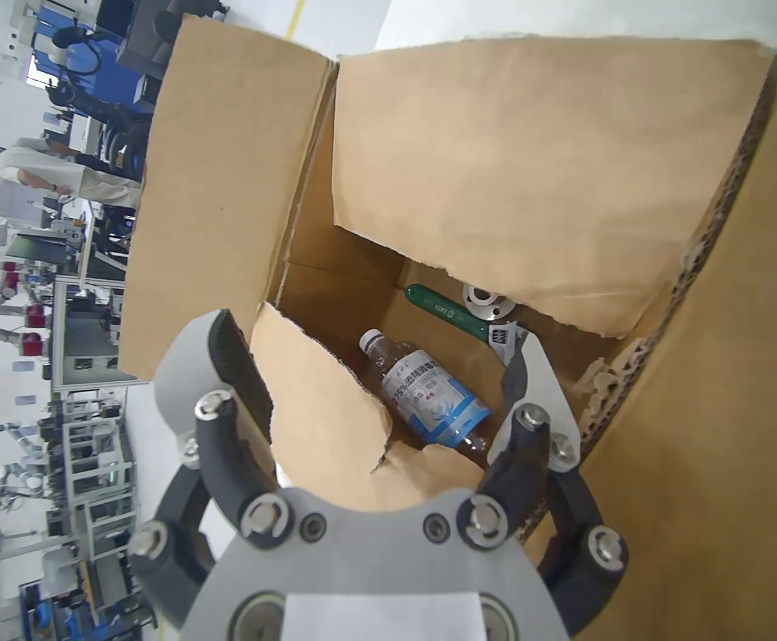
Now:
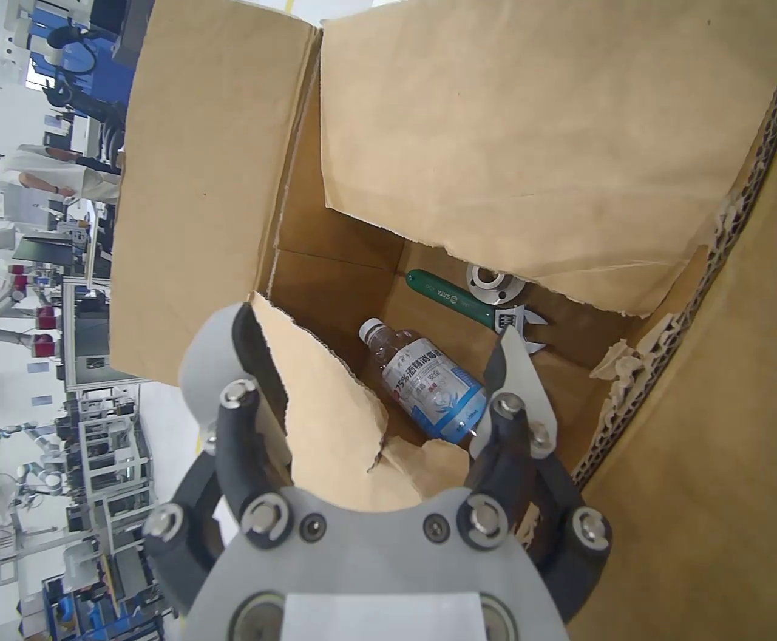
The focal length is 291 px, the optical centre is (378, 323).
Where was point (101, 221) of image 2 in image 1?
[96, 221]
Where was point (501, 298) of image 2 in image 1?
[495, 315]
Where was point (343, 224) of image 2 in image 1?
[349, 240]
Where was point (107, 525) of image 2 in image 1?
[88, 530]
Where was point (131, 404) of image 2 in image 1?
[117, 407]
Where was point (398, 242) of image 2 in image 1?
[400, 259]
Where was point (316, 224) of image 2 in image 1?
[324, 240]
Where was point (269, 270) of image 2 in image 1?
[279, 282]
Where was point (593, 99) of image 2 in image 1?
[580, 150]
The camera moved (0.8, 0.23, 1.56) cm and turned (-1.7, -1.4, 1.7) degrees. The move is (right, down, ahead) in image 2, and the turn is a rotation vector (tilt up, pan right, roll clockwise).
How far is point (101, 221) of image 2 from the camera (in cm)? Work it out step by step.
Same point in image 1: (96, 221)
Lens distortion: too large to triangulate
Depth by eye ≈ 238.5 cm
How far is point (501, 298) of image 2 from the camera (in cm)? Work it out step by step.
Same point in image 1: (495, 315)
Lens distortion: small
Corrected for the turn = (495, 315) rotated by (1.7, 1.4, -1.7) degrees = (503, 303)
Disparity in y = 303 − 298 = 5 px, too small to triangulate
Depth by eye ≈ 25.9 cm
